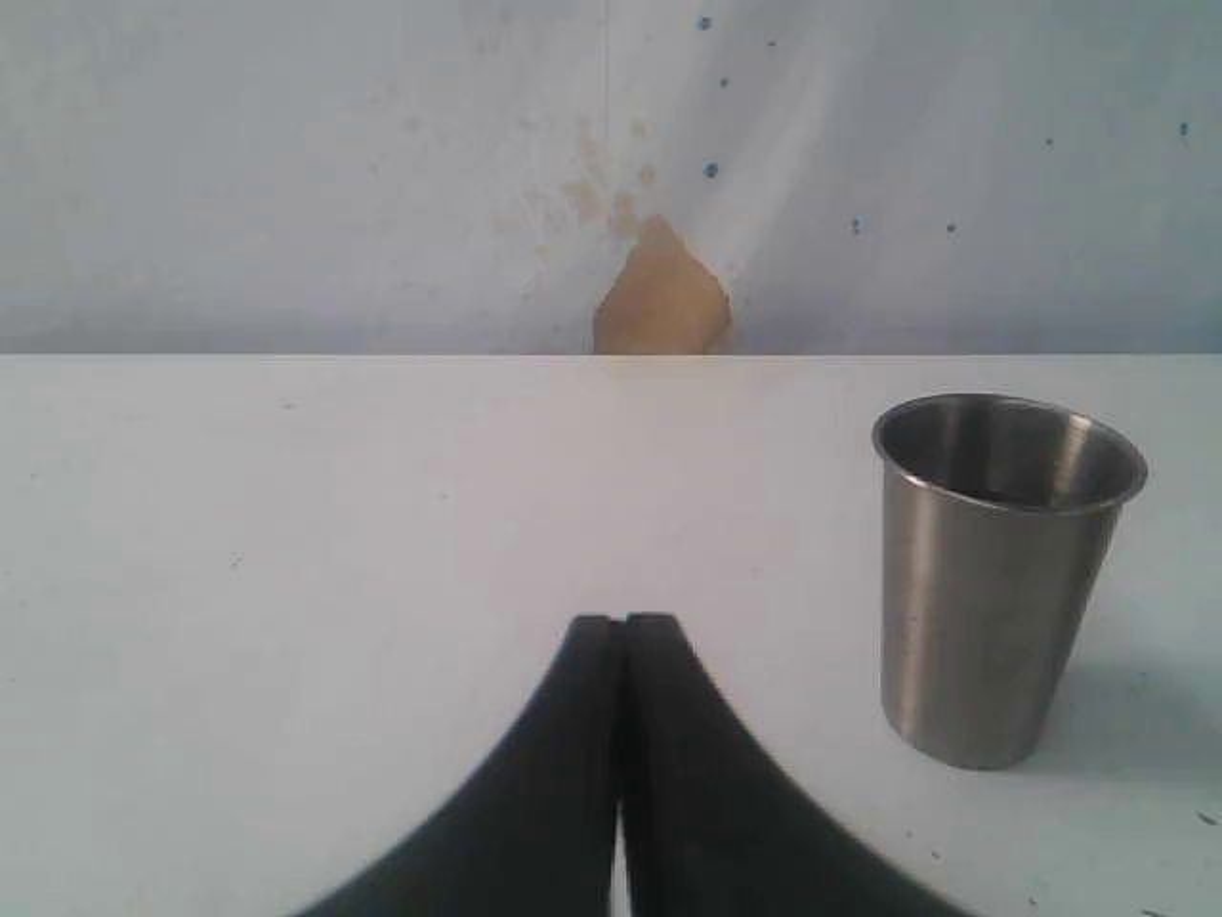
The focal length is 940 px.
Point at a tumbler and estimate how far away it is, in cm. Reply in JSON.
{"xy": [999, 574], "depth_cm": 31.0}
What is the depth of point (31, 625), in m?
0.448
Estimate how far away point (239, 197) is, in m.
0.735
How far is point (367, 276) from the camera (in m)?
0.760
